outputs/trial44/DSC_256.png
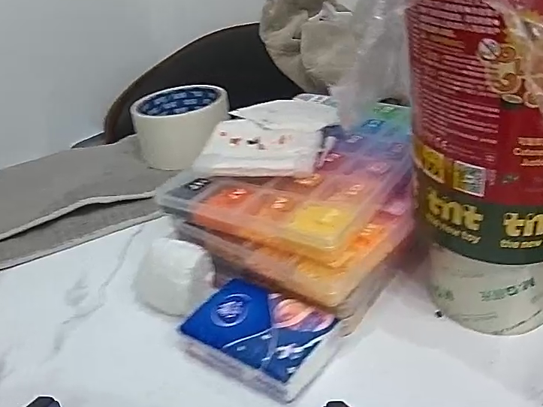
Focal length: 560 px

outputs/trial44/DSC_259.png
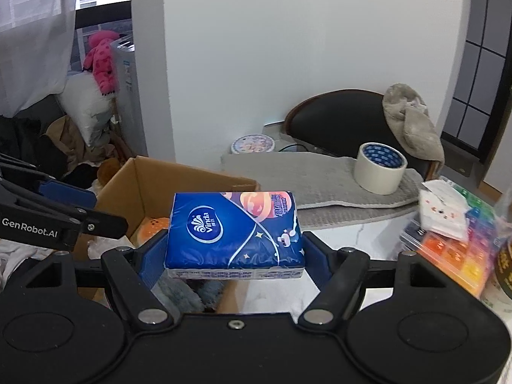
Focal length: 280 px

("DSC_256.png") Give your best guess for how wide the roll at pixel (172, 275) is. Just about 1.8in.
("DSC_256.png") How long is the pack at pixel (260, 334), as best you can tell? It's 2.9in long.
